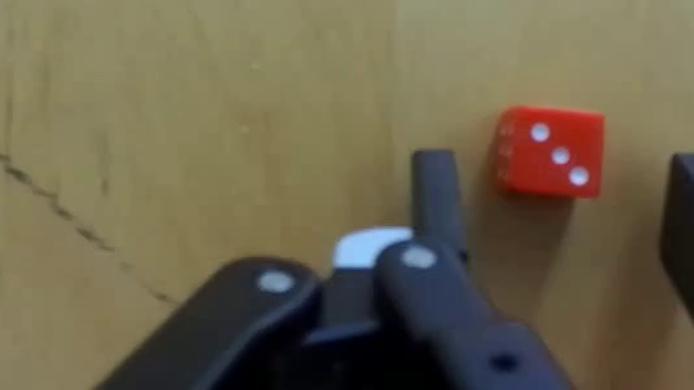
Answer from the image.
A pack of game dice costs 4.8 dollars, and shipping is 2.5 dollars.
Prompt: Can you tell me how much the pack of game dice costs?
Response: 4.8 dollars

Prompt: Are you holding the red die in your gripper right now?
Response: No, the red die is resting on the wooden surface beside my gripper.

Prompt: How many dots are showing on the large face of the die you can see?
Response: Three dots

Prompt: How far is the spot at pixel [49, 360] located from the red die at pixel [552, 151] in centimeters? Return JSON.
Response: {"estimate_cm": 9.6}

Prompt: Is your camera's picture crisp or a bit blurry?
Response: A bit blurry

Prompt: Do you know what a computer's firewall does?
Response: A firewall monitors network traffic and blocks connections that its rules don't allow.

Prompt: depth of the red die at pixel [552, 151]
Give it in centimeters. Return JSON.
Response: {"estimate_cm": 16.2}

